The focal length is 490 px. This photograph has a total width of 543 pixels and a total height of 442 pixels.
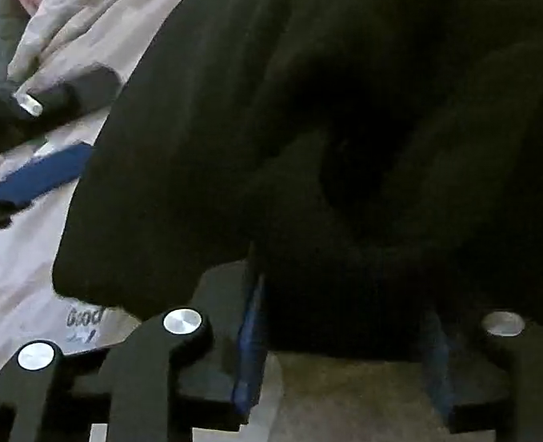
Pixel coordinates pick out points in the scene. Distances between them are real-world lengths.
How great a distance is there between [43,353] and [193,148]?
8.4 cm

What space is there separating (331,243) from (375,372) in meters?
0.05

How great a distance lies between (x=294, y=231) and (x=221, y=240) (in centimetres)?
3.0

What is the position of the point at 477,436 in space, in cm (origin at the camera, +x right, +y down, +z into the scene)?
(4.6, 5.5, 10.4)

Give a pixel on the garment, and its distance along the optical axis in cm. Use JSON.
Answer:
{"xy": [387, 62], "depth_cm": 11.0}

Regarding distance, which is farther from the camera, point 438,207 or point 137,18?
point 137,18

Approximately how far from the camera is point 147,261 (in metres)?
0.16

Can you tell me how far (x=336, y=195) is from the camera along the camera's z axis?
0.11 meters

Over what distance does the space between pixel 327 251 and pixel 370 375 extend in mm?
47

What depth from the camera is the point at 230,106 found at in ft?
0.48

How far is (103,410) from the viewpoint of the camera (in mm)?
77

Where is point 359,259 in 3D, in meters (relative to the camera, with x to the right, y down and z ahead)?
(0.018, 0.008, 0.101)

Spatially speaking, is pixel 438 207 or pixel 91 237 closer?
pixel 438 207

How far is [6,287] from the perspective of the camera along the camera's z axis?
0.38 metres

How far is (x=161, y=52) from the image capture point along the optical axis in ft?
0.69

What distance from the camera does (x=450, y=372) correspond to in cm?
7.3

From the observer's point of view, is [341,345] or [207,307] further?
[341,345]

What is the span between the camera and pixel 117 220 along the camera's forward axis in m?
0.17
